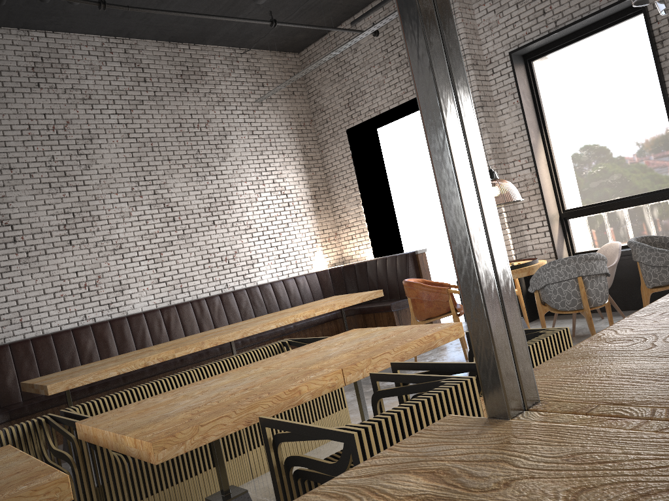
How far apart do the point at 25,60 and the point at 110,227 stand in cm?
233

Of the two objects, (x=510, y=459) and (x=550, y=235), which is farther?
(x=550, y=235)

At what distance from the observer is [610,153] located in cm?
683

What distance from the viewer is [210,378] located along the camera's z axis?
346cm

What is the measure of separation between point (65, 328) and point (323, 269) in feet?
13.8

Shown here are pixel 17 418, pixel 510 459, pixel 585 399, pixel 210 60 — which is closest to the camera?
pixel 510 459

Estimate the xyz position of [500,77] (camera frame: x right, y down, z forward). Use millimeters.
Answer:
(2131, -2063, 7425)

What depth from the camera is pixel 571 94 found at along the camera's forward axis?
23.2ft

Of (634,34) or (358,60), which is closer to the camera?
(634,34)

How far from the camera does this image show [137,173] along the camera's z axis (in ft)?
26.4

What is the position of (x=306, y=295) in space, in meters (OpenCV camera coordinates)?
(-0.43, 0.88, 8.91)

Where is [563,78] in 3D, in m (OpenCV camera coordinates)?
(2.82, -1.97, 7.13)

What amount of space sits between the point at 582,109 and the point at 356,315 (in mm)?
4154

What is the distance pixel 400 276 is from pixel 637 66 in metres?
4.03

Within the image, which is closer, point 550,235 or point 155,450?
point 155,450

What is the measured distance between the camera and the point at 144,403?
3.11 metres

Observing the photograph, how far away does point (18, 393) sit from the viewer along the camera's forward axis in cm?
622

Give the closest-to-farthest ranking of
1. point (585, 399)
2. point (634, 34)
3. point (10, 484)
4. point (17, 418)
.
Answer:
point (585, 399)
point (10, 484)
point (17, 418)
point (634, 34)

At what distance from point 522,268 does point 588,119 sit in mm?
2421

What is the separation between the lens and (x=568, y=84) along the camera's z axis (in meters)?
7.09

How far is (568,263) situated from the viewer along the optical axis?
4.74 metres

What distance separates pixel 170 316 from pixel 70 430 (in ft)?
12.6

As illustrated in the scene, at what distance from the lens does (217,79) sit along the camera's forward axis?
9.15 meters
